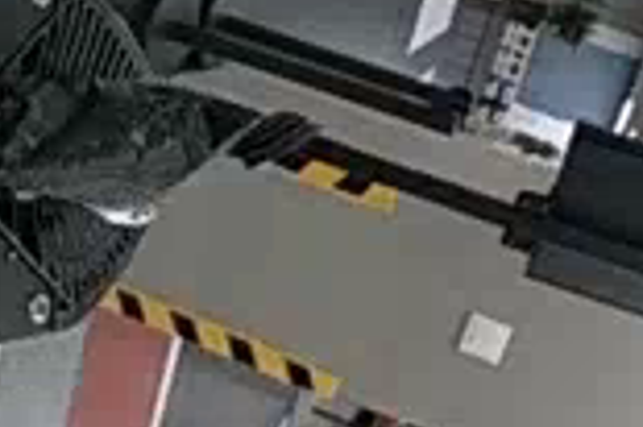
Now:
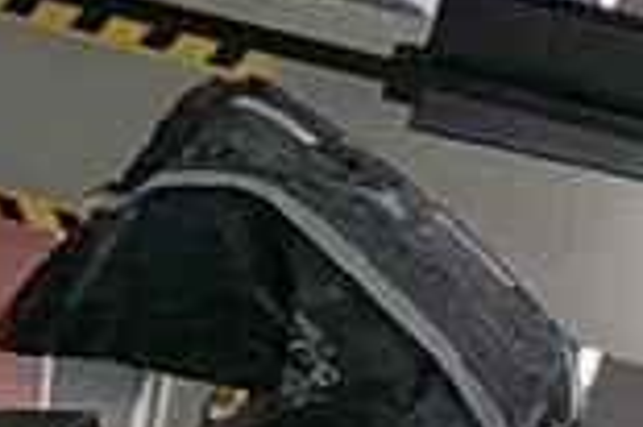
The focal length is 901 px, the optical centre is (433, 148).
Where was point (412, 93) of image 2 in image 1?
[531, 241]
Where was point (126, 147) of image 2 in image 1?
[248, 261]
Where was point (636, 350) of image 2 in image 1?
out of view
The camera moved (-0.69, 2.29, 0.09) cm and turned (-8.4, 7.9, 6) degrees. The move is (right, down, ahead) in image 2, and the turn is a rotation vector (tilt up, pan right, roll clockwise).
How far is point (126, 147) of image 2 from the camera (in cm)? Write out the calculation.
Match in image 1: (248, 261)
Lens distortion: small
With the camera's turn undone = (248, 261) rotated by (8.4, -7.9, -6) degrees = (123, 156)
Parallax in y = 156 - 147 = 9 px, too small to triangulate
Depth ~ 241.9 cm
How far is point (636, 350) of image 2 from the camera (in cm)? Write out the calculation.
Match in image 1: out of view, so can't triangulate
Depth ~ 264.0 cm
